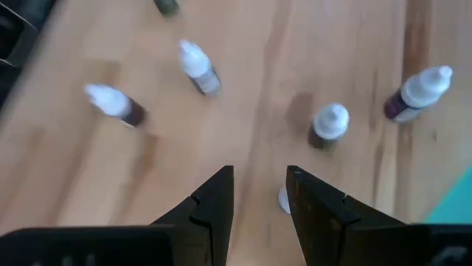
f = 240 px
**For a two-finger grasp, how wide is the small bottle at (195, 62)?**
18mm

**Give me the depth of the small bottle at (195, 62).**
154mm

